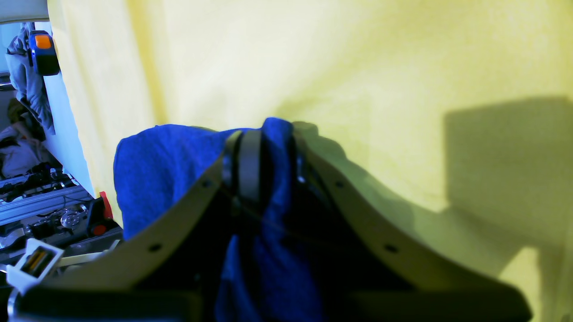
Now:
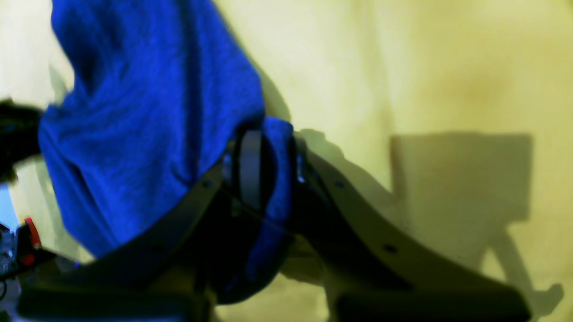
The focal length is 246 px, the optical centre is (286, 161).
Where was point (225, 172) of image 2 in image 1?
on the gripper
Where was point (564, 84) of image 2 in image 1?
out of view
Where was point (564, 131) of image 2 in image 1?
out of view
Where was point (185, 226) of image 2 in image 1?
on the gripper
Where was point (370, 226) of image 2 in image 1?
on the gripper
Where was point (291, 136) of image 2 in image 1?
on the gripper
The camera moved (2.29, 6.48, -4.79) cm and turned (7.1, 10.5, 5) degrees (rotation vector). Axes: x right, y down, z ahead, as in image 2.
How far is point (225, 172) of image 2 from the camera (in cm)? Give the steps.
In image 1: it moves with the camera, so can't triangulate
Depth by eye ≈ 9.0 cm
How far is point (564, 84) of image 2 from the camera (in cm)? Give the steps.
In image 1: out of view, so can't triangulate
Depth by eye ≈ 7.5 cm
